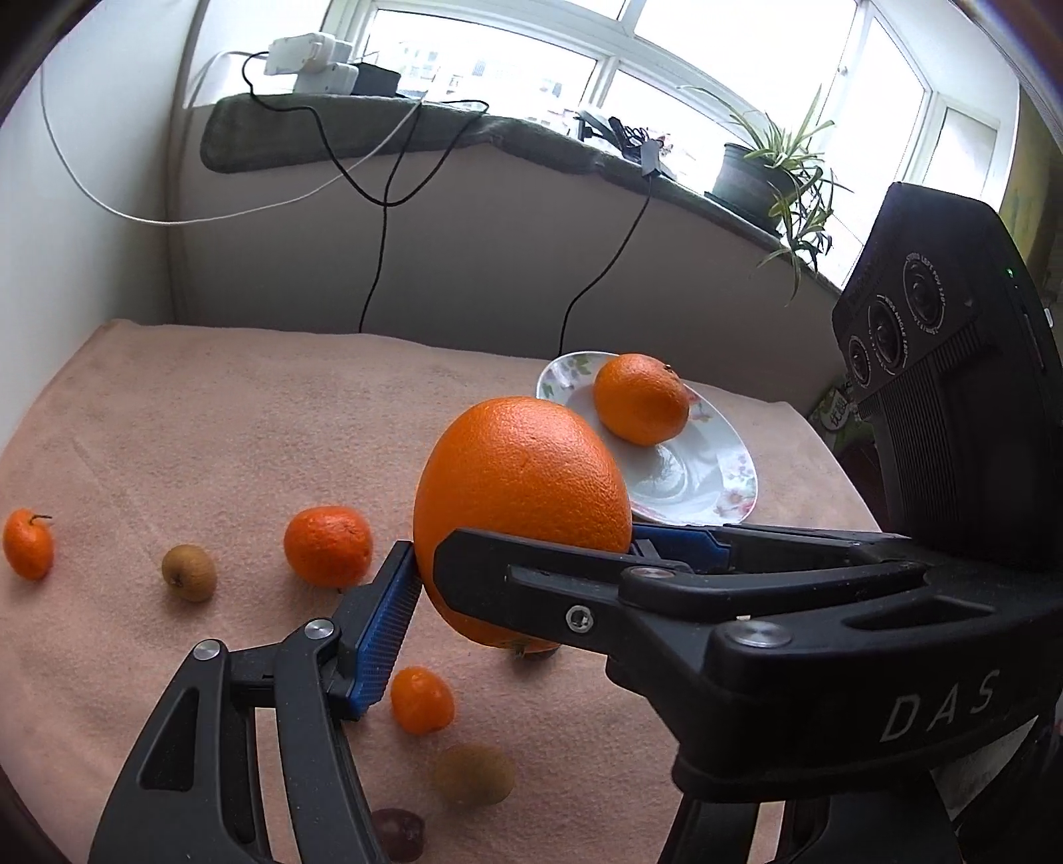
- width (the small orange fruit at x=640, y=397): 7.2cm
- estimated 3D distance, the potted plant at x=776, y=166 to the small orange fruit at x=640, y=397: 44.1cm
